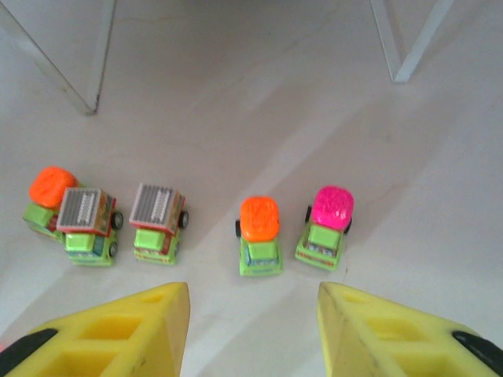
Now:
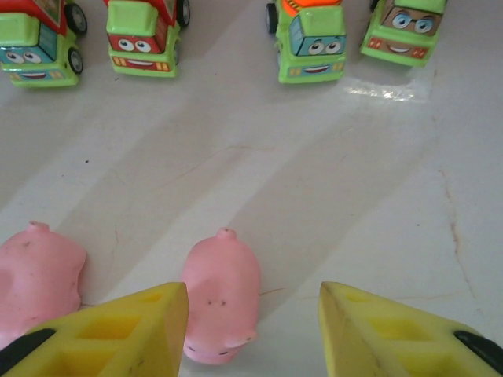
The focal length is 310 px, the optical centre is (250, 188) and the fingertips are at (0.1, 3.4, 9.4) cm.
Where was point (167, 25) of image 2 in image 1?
[171, 237]
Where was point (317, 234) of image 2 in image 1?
out of view
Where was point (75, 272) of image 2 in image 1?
out of view
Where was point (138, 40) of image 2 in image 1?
[152, 250]
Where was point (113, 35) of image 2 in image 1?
[137, 247]
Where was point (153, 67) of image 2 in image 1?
[160, 260]
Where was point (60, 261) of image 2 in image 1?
out of view
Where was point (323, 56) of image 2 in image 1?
[265, 266]
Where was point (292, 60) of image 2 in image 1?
[246, 267]
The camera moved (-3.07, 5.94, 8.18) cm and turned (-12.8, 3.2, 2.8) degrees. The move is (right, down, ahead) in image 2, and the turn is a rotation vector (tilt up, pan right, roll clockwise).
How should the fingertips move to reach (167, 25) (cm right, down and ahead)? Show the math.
In image 1: (171, 237)
Lens distortion: small
Corrected for the turn = (171, 237) rotated by (12.8, -3.2, -2.8) degrees = (154, 172)
Disparity in y = 172 - 25 = 147 px
Pixels from centre = 172 - 188 = -16 px
Depth = (focal length * move down - pixels from centre * move ahead) / disparity = (310 * 5.94 - (-16) * 8.18) / 147 = (1841.4 - (-130.88)) / 147 = 1972.28 / 147 = 13.4 cm
Right of the camera = (x - centre x) * depth / focal length = (167 - 250) * 13.4 / 310 = -3.6 cm
Down from the camera = (y - centre y) * depth / focal length = (25 - 188) * 13.4 / 310 = -7.0 cm
Offset = (right, down, depth) - fingertips = (-3.6, -7.0, 13.4) - (0.1, 3.4, 9.4) = (-3.7, -10.4, 4.0) cm
Between the fingers? no
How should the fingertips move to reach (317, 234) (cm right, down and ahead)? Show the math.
In image 1: out of view, so can't triangulate
Depth: about 13.3 cm
Right of the camera = (x - centre x) * depth / focal length = (317 - 250) * 13.3 / 310 = 2.9 cm
Down from the camera = (y - centre y) * depth / focal length = (234 - 188) * 13.3 / 310 = 2.0 cm
Offset = (right, down, depth) - fingertips = (2.9, 2.0, 13.3) - (0.1, 3.4, 9.4) = (2.8, -1.4, 3.9) cm
Between the fingers? no
